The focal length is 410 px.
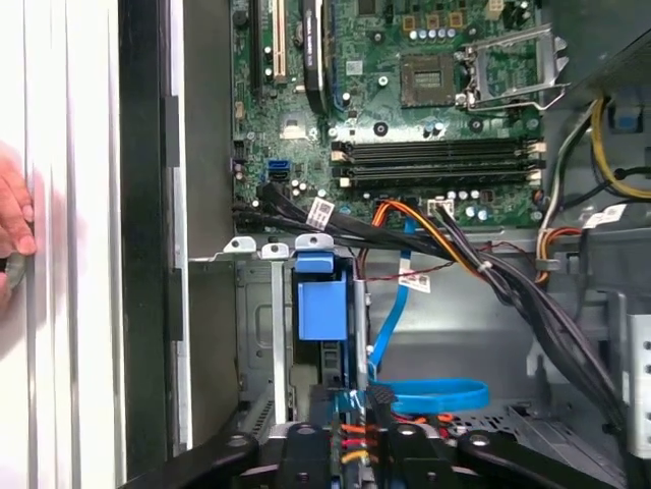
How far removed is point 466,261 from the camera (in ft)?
0.865

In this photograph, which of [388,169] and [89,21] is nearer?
[388,169]

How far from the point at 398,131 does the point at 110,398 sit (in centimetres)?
33.7

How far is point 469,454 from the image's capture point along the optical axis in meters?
0.105

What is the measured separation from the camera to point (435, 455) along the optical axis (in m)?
0.101

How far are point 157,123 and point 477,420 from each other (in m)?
0.300

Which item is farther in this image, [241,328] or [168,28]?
[241,328]

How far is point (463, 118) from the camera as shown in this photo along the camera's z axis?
318 millimetres

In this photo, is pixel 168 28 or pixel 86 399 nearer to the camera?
pixel 168 28

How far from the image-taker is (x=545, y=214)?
0.309 m

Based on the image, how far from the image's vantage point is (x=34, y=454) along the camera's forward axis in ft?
1.173

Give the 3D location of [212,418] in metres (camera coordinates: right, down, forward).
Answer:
(-0.069, 0.106, 0.251)

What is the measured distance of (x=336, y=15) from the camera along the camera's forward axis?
1.067 ft

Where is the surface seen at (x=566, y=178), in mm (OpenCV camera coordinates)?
(193, -56, 317)

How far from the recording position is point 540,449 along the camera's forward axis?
258 millimetres

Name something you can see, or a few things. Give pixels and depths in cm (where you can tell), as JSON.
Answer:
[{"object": "cage", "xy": [259, 337], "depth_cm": 33.8}, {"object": "blue flat wire", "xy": [432, 391]}, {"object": "carrier", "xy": [320, 311], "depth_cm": 18.2}]

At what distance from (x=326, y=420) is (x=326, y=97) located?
221 mm

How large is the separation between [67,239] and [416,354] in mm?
323
